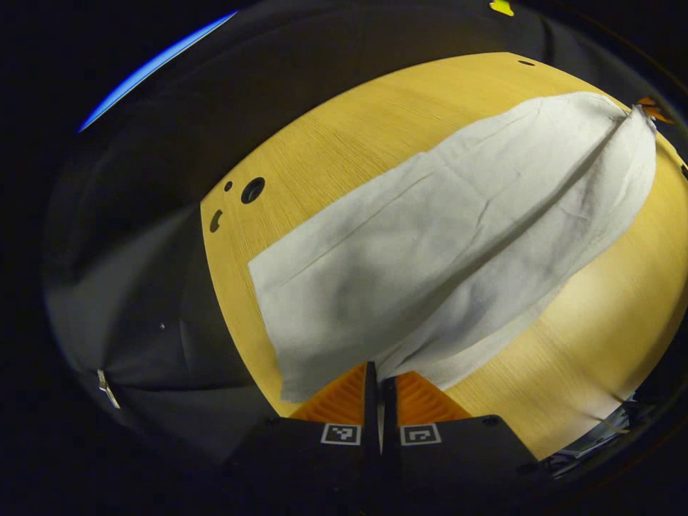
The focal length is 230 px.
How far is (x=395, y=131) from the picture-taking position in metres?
0.267

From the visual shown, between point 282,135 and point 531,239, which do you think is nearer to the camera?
point 531,239

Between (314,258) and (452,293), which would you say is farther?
(314,258)

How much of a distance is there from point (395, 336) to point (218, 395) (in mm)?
552

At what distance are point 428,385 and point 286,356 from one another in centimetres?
17.6

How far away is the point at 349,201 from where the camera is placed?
25.7 centimetres

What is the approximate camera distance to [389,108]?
29.1 cm

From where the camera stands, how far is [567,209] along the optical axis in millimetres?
135

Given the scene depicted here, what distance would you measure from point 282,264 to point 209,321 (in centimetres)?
34.3

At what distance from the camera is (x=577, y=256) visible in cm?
12.5

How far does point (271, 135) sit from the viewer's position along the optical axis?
0.394 meters

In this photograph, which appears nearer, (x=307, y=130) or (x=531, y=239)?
(x=531, y=239)

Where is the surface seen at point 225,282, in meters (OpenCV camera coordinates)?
(-0.183, 0.040, 0.316)

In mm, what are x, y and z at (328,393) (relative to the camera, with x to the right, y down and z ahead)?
(-11, 76, 97)

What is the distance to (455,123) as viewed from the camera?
23.1 centimetres

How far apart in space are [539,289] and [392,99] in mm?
388

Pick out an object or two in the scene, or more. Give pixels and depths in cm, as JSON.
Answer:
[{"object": "wooden bench", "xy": [325, 150], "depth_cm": 30.9}, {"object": "trousers", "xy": [454, 236], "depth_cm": 19.0}]

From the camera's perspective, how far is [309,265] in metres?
0.252
